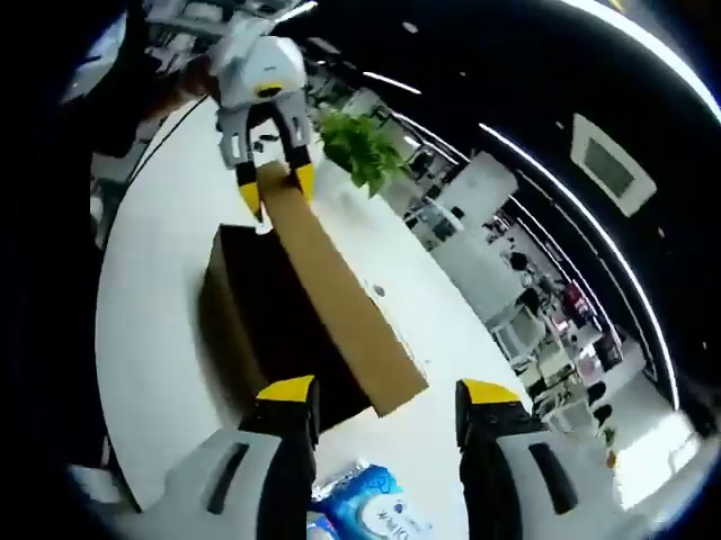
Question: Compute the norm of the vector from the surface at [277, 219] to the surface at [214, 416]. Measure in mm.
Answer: 233 mm

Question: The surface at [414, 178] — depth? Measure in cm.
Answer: 515.2 cm

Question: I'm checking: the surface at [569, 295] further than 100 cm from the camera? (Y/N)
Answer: Y

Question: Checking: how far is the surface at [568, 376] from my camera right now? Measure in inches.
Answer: 87.7 in

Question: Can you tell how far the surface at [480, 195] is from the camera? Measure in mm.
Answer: 4848 mm

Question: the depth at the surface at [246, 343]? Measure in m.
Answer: 0.200 m

